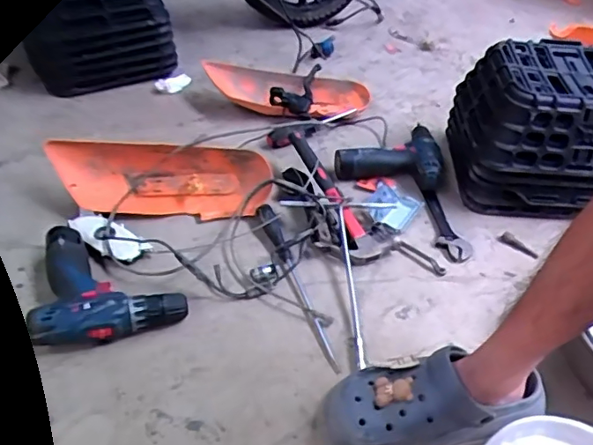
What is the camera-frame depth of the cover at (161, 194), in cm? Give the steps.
Edge pixels: (47, 158), (272, 174)
Actual span across the view ≈ 35.2 cm
Span in pixels = √((272 − 47)² + (174 − 158)²) = 226 px
Focal length ≈ 550 px
Depth = focal length × actual span ÷ span in pixels = 550 × 35.2 ÷ 226 = 85.7 cm
